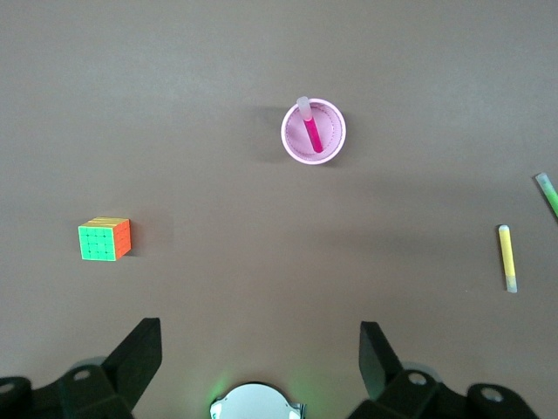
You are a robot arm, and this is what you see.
Question: The point at column 33, row 179 — depth?
A. 15.9 in
B. 23.5 in
Answer: B

Question: depth check: the point at column 83, row 402 vs the point at column 348, row 140, which is farther
A. the point at column 83, row 402
B. the point at column 348, row 140
Answer: B

Question: Estimate the distance between the camera and the point at column 176, row 156.
A. 60.7 in
B. 37.3 in
C. 22.9 in
Answer: C

Question: How far is the point at column 278, row 337 from me, looking through this camera?
A. 42.5 in
B. 16.0 in
C. 26.1 in
D. 9.9 in
Answer: C

Question: Find the distance between the point at column 294, row 138 and the camera.
A. 11.6 in
B. 6.1 in
C. 22.2 in
Answer: C

Question: Estimate the camera's range to the point at column 300, row 271.
A. 15.8 in
B. 24.6 in
Answer: B

